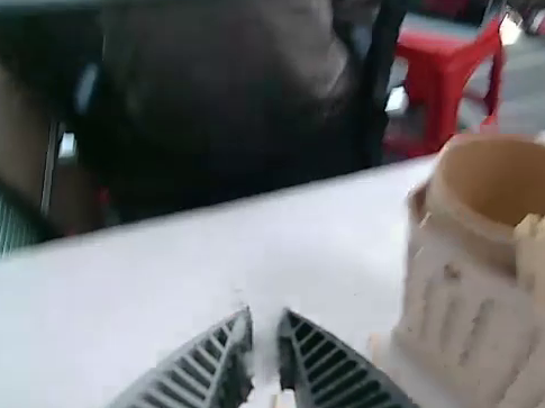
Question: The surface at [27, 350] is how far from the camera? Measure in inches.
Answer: 15.7 in.

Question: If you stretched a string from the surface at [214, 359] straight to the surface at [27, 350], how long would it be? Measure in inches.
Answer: 13.9 in.

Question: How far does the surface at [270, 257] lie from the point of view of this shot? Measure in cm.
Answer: 44.3 cm.

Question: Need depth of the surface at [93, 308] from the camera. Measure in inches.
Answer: 16.5 in.

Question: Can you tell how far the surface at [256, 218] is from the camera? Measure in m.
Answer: 0.468 m.

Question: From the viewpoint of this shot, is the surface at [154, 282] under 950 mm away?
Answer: Yes.

